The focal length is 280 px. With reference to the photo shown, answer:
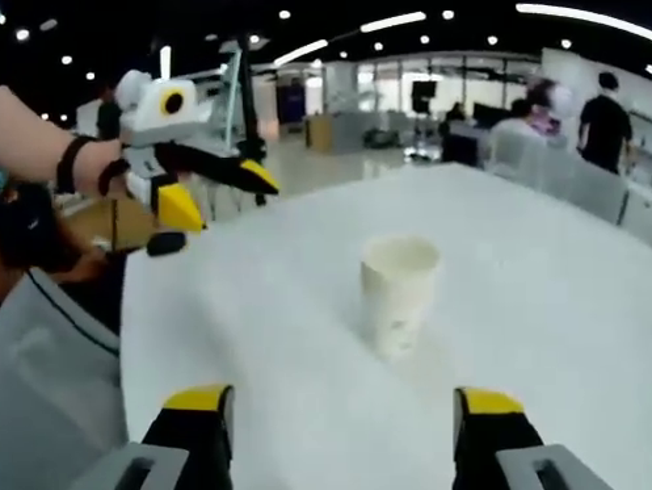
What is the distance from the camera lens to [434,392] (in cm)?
22.2

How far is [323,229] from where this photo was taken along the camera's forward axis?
54.3 cm

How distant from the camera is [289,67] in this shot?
4.514 metres

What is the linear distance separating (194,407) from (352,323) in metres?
0.250

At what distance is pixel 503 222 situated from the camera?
54.2 cm

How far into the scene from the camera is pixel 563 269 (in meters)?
0.368

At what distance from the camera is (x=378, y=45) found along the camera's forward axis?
434.7 centimetres

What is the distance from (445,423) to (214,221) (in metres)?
0.616

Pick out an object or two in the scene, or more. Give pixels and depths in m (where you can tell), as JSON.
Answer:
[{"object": "dark wristband", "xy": [68, 163]}, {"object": "paper cups", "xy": [399, 292], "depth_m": 0.224}, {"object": "table", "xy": [563, 342], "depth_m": 0.238}]

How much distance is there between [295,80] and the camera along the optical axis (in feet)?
15.138

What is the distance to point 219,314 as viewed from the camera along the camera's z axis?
0.342m

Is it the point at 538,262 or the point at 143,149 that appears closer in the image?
the point at 143,149

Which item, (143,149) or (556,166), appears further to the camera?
(556,166)

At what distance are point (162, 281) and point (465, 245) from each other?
1.778ft

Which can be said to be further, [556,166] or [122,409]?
[556,166]

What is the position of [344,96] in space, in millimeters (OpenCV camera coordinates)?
(304, -2759, 4632)

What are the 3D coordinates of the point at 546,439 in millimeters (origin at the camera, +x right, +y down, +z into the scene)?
(201, 174, 144)

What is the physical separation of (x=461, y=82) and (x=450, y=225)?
5124 mm
